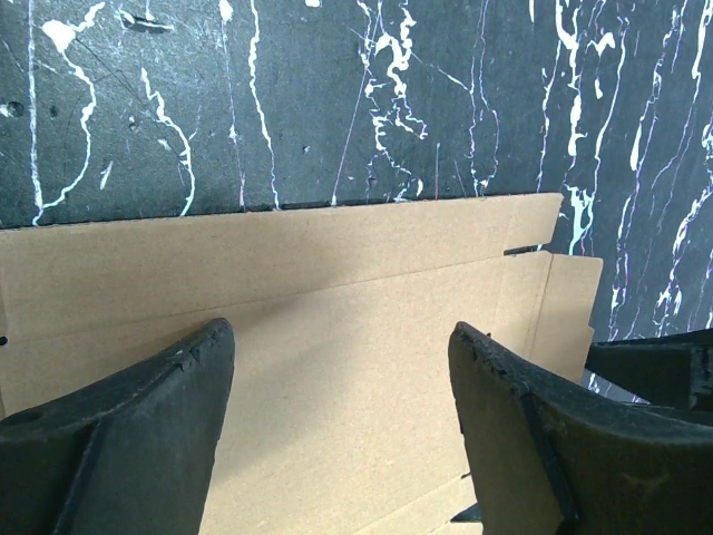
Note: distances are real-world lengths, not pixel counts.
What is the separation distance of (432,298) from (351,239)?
0.182 ft

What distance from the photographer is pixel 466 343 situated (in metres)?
0.13

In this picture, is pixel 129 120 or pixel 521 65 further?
pixel 521 65

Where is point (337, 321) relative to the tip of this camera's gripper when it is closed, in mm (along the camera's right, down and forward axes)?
(-1, 1, 29)

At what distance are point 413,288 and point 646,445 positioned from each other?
5.76 inches

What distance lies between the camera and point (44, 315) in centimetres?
11.6

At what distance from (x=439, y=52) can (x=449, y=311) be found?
0.350ft

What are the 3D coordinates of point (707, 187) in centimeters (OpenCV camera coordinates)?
(26.9, -6.1, 37.1)

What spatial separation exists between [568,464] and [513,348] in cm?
19.6

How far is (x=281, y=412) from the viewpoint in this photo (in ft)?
0.57

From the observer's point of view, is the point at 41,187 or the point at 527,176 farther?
the point at 527,176

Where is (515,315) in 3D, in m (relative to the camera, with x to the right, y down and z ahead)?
(0.082, 0.025, 0.251)

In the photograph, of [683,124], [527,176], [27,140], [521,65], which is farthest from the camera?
[683,124]

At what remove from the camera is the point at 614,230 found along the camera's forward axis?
0.29 m

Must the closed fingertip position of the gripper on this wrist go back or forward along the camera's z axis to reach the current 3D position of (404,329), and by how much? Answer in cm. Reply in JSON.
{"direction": "forward", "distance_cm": 5.3}

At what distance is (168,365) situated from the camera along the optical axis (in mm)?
103

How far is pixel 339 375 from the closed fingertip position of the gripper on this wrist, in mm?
44

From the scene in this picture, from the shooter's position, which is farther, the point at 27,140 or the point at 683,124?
the point at 683,124

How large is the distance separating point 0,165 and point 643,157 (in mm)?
314

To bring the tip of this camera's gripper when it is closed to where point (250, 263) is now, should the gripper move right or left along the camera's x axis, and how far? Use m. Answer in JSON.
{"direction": "left", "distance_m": 0.027}

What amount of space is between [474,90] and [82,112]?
136 mm

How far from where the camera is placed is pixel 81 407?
0.260 ft

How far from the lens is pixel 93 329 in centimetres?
12.4

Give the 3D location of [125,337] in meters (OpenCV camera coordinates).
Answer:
(-0.063, 0.019, 0.130)

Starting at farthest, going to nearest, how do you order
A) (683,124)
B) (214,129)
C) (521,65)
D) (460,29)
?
1. (683,124)
2. (521,65)
3. (460,29)
4. (214,129)

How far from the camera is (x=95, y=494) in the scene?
6.8 cm

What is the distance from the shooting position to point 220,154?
0.437 feet
